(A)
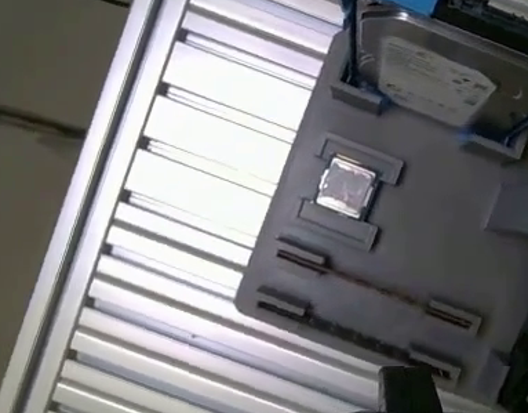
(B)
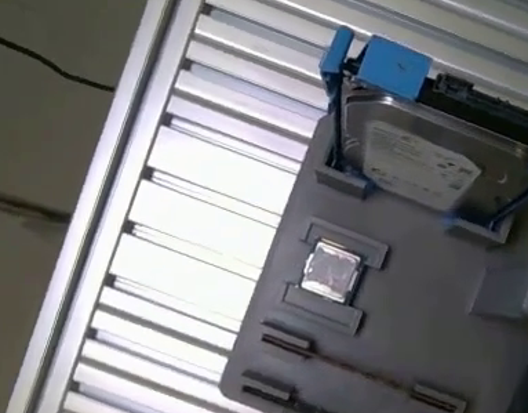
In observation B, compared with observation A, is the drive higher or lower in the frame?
Lower
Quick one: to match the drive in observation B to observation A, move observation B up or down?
Up
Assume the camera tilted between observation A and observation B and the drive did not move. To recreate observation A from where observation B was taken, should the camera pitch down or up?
Down
